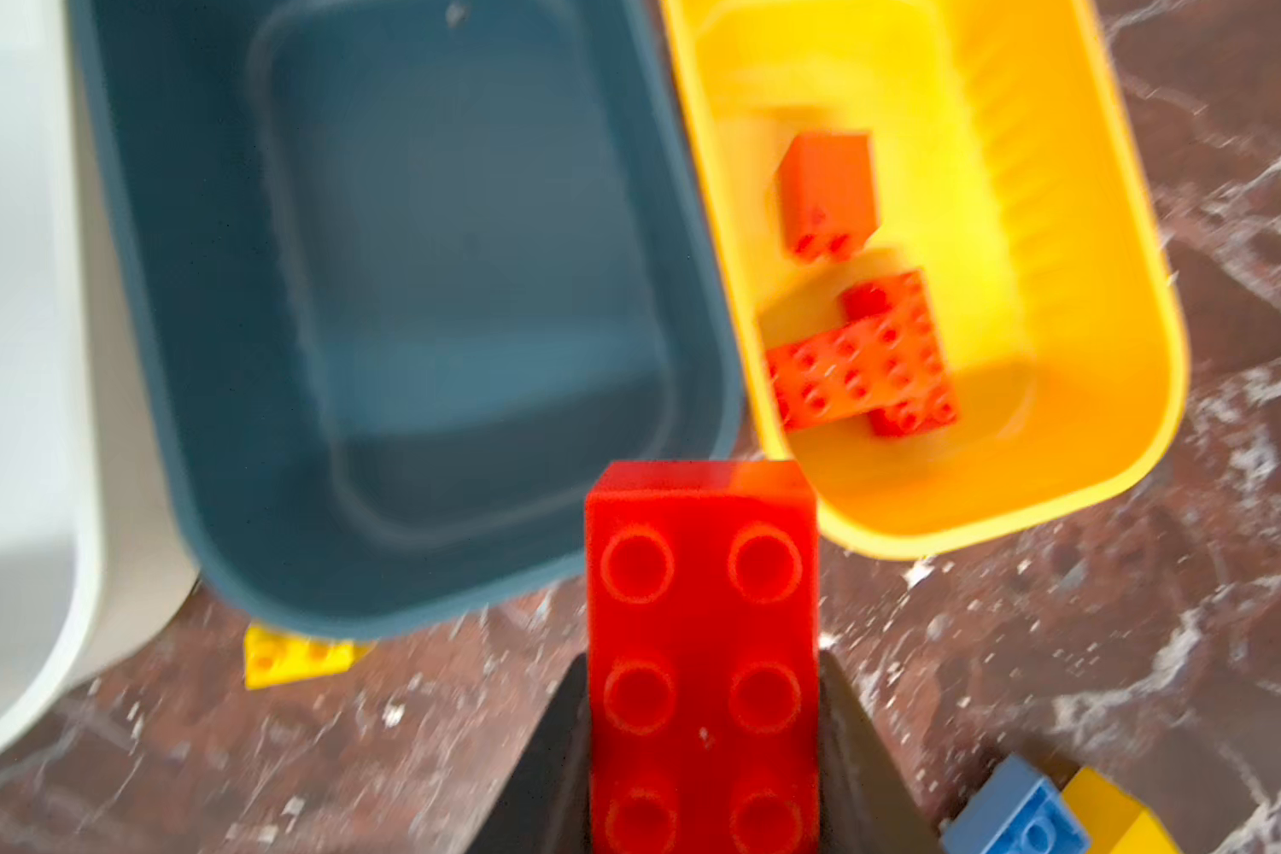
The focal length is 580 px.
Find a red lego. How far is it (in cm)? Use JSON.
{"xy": [700, 535], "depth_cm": 7.4}
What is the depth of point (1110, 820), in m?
0.230
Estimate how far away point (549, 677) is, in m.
0.226
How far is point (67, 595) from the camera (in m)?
0.203
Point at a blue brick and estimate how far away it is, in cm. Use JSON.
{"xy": [1013, 834], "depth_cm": 22.7}
